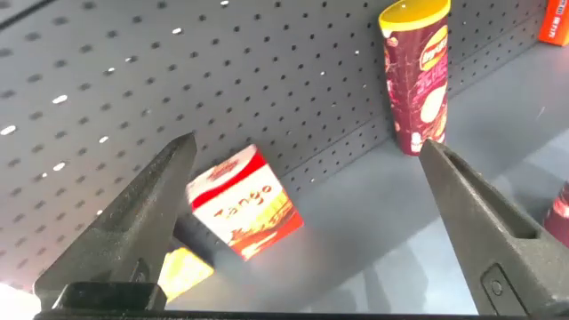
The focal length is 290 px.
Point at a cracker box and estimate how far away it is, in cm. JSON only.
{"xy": [242, 205], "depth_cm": 34.3}
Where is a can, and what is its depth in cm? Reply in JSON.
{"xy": [413, 25], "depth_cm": 29.2}
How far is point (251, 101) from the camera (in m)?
0.34
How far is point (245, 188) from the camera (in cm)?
33.1
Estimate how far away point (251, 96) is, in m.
0.33
